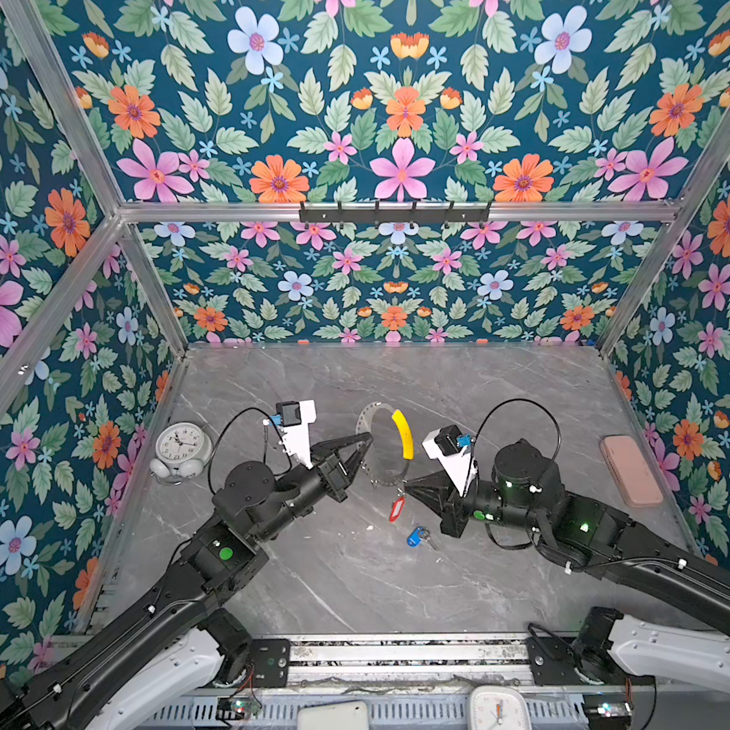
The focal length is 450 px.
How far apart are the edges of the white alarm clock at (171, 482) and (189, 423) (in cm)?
13.4
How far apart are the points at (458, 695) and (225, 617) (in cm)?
39.7
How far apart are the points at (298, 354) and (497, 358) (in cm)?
54.2
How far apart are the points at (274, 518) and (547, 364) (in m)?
0.90
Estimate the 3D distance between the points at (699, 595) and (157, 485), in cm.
93.8
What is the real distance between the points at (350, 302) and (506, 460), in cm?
72.3
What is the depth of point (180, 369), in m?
1.22
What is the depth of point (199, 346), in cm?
127.0
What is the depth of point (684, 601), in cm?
47.4
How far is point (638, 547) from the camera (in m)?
0.50
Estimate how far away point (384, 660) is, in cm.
76.8
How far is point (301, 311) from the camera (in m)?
1.18
